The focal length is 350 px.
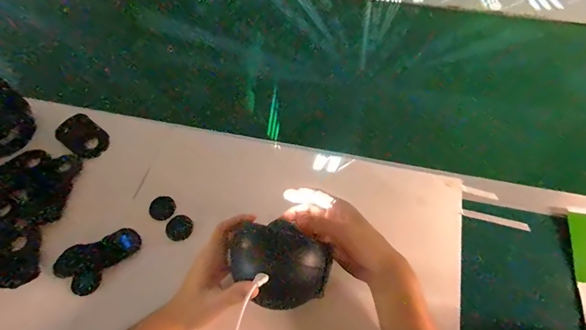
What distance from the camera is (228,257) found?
1.292ft

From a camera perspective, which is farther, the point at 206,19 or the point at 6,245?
the point at 206,19

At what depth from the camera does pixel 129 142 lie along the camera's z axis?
0.570 m

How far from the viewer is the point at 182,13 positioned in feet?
2.801

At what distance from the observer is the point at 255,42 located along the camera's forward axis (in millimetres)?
876

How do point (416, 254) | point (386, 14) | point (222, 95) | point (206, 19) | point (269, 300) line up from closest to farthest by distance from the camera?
1. point (269, 300)
2. point (416, 254)
3. point (386, 14)
4. point (206, 19)
5. point (222, 95)

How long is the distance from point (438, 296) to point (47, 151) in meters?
0.623

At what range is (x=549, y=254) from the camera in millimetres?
472

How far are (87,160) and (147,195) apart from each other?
129 mm

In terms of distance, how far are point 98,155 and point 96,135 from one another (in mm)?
38

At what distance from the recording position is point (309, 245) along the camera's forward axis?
0.386 meters

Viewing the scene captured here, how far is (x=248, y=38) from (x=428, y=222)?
61.9 centimetres

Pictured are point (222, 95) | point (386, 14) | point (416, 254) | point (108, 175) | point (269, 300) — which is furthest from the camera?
point (222, 95)

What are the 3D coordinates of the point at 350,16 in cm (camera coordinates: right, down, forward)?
(13.0, -33.4, 79.4)

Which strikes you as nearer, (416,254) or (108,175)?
(416,254)

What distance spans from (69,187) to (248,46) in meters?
0.527

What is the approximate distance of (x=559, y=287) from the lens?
0.448m

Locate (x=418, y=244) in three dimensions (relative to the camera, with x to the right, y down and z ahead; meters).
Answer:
(0.180, 0.114, 0.496)

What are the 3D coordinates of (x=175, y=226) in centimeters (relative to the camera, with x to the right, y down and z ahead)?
(-17.0, 9.0, 51.2)

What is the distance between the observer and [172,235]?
1.670ft

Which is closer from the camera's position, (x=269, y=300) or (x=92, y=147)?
(x=269, y=300)

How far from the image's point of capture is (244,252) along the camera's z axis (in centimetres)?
39.1

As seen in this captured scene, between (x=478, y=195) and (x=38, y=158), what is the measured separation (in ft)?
2.228
